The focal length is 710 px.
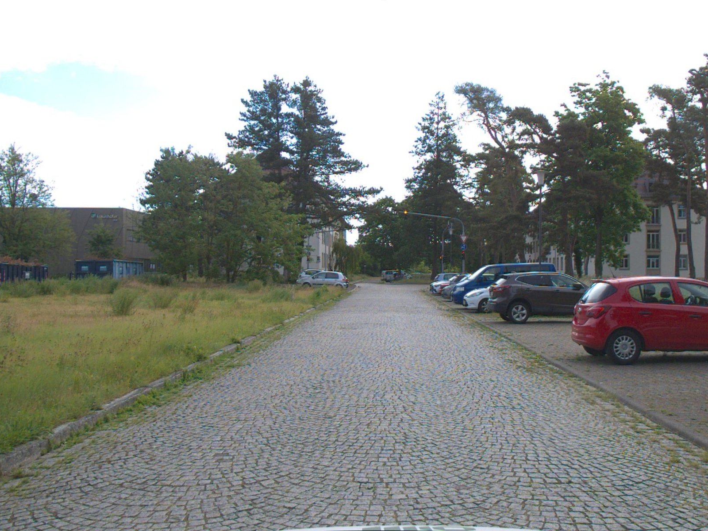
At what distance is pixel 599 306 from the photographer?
12567 mm

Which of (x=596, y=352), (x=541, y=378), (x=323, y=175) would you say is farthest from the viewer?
(x=323, y=175)

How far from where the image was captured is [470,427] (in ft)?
23.6

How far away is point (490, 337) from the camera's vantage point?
1807 centimetres

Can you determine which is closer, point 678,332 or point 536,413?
point 536,413

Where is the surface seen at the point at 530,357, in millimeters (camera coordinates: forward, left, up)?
(13934, -3465, -1718)

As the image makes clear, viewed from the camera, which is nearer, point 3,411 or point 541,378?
point 3,411

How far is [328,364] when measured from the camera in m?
12.3

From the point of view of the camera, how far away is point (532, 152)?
5418 cm

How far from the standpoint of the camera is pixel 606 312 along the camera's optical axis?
12.2 meters

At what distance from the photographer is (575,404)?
8732mm

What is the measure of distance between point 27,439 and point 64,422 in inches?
29.4

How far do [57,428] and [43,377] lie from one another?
139cm

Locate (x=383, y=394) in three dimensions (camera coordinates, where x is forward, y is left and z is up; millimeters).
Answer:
(8995, -379, -1542)

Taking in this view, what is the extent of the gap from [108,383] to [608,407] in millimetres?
6387

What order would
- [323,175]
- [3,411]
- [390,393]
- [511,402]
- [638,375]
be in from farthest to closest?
[323,175] → [638,375] → [390,393] → [511,402] → [3,411]

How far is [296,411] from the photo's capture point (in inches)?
322

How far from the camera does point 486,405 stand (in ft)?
27.4

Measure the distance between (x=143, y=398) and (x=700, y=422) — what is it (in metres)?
6.50

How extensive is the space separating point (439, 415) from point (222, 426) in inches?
90.8

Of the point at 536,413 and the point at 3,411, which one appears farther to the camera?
the point at 536,413

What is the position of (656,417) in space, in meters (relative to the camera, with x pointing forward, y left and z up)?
(7.96, -3.42, -1.64)

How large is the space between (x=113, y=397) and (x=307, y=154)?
67897 millimetres
